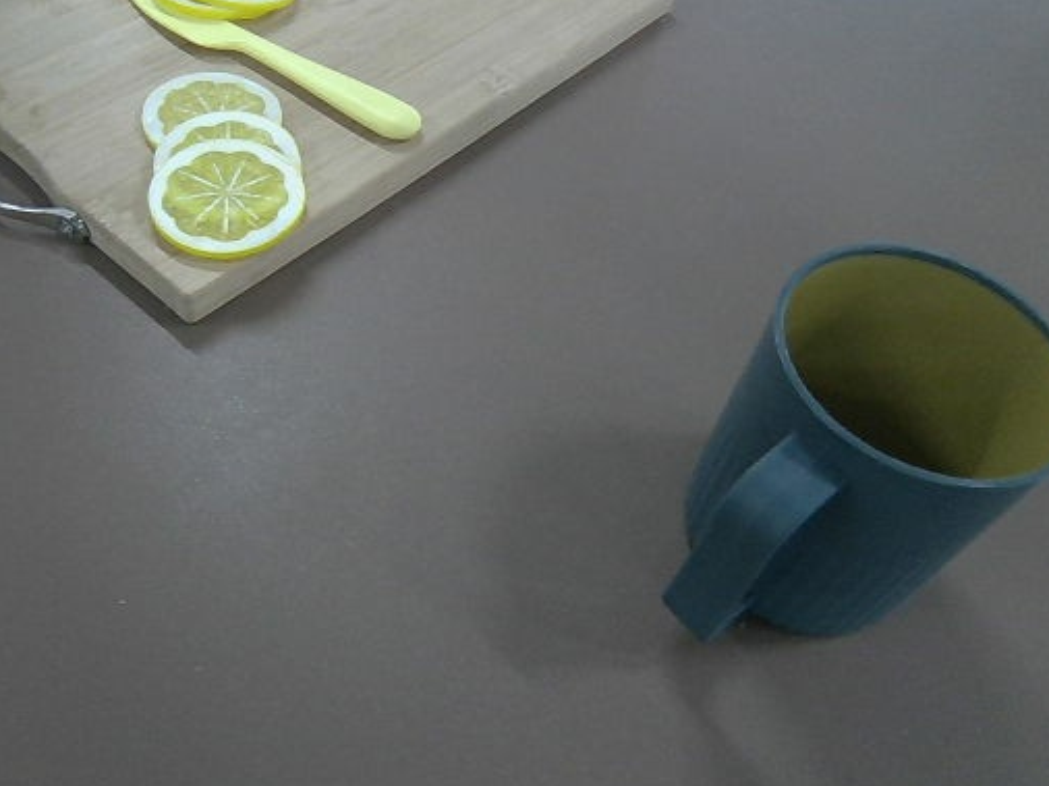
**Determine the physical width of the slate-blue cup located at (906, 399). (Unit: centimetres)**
7.7 centimetres

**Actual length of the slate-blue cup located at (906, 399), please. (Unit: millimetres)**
129 millimetres

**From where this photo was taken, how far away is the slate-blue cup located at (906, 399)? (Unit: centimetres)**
30.7 centimetres

